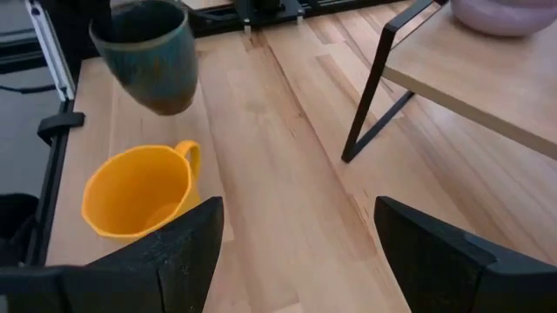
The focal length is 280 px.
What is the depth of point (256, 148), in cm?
38.0
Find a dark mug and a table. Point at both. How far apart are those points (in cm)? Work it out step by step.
Dark mug: at (149, 52), depth ≈ 27.3 cm
Table: at (270, 139), depth ≈ 38.8 cm
Gap in the image plane ≈ 13.9 cm
Depth gap = 38.8 − 27.3 = 11.5 cm
Straight-line distance = √(gap in the image plane² + depth gap²) = √(13.9² + 11.5²) = 18.0 cm
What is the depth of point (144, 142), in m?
0.39
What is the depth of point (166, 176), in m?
0.28
